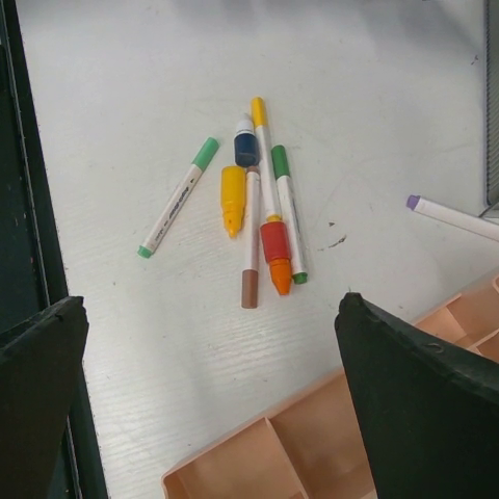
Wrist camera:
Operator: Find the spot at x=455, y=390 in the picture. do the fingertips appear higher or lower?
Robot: higher
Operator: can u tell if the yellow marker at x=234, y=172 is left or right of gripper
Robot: right
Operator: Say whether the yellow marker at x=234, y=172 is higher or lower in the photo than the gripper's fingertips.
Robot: higher
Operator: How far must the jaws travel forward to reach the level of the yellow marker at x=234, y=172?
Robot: 219 mm
